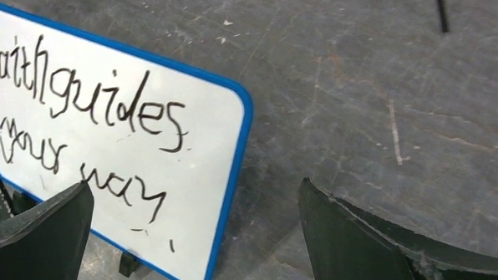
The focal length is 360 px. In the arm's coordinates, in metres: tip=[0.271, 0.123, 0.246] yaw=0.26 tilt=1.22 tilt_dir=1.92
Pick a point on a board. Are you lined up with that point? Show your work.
Board: pixel (207, 164)
Where the gripper would land if it went straight down: (249, 236)
Gap right in the picture ~ -0.019 m
Gap up in the picture ~ 0.043 m
Picture right, in the arm's axes = (cos(yaw), sin(yaw)) = (cos(0.26), sin(0.26)) = (0.966, 0.257)
Picture up, in the arm's axes = (-sin(yaw), cos(yaw)) = (-0.257, 0.966)
Move = gap right * picture right + gap up * picture up = -0.019 * (0.966, 0.257) + 0.043 * (-0.257, 0.966) = (-0.029, 0.037) m
Target = tip + move = (0.271, 0.123) + (-0.029, 0.037) = (0.242, 0.160) m
Length of the move = sqrt((-0.029)**2 + 0.037**2) = 0.047 m
Lined up (within 0.02 m)? 0.047 >= 0.02, so no
